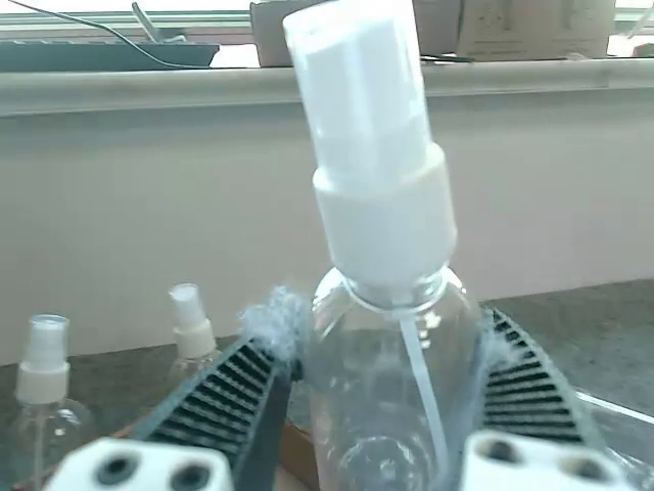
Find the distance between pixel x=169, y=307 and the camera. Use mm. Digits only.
480
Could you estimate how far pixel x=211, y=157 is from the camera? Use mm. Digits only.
448
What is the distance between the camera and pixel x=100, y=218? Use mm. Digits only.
444
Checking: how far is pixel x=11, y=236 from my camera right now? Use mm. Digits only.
434
